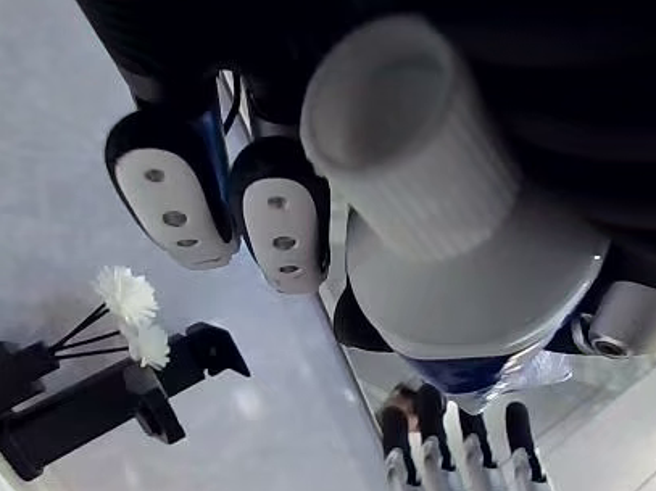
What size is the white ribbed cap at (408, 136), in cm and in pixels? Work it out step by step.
Actual size: about 3.0 cm
Endpoints: (335, 48), (490, 235)
Apparent size = sqrt((490 - 335)^2 + (235 - 48)^2) = 243 px
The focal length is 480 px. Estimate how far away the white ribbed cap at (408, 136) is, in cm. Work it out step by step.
Depth = focal length * actual size / apparent size = 480 * 3.0 / 243 = 5.9 cm
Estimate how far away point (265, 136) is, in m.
0.100
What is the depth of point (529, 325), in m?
0.070
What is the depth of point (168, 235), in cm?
10.5
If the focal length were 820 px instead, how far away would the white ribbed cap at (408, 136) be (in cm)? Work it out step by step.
Depth = focal length * actual size / apparent size = 820 * 3.0 / 243 = 10.1 cm
